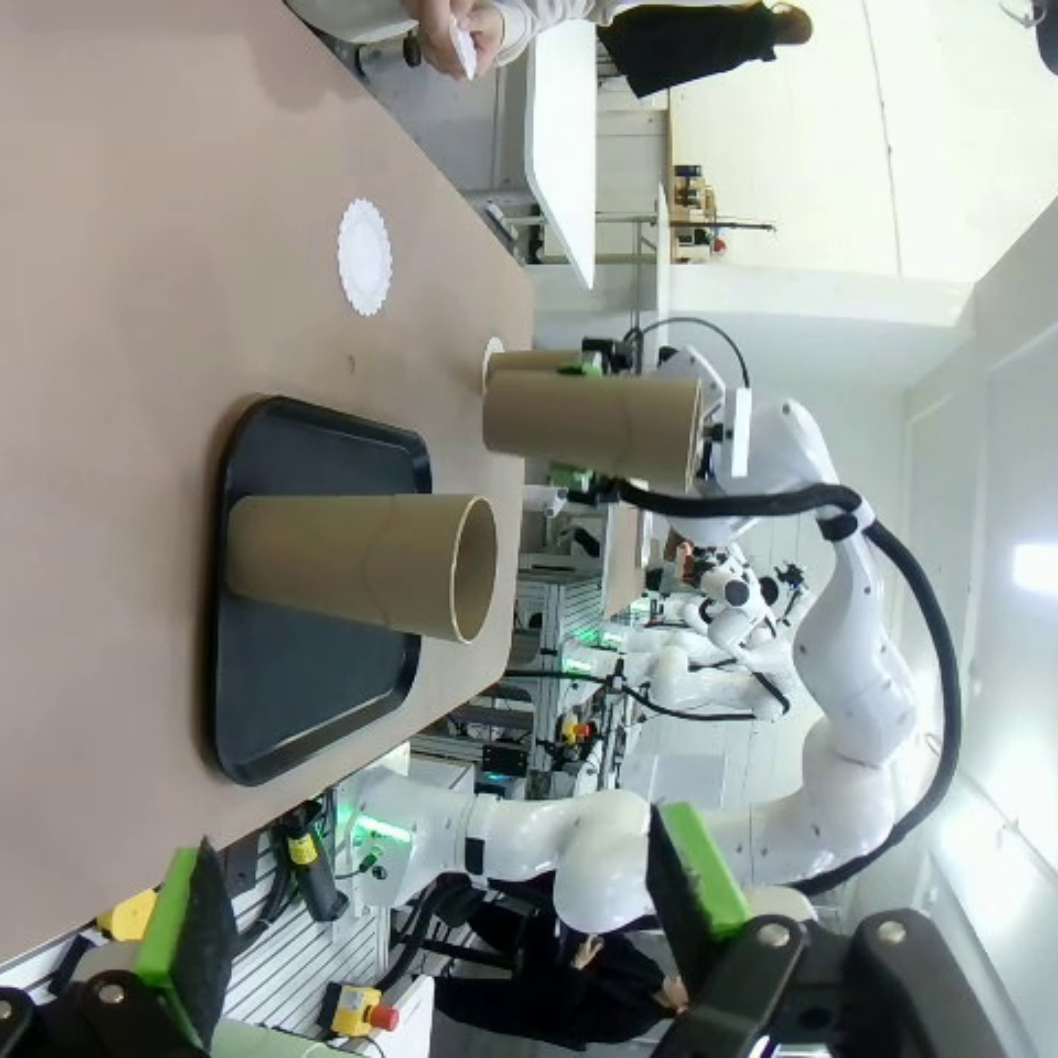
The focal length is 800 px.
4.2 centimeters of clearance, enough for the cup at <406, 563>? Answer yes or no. no
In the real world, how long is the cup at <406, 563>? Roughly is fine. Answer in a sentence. A ruler laid along the cup at <406, 563> would read about 17 centimeters.
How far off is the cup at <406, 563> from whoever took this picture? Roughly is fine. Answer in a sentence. Along the camera's viewing axis, the cup at <406, 563> is 43 centimeters out.
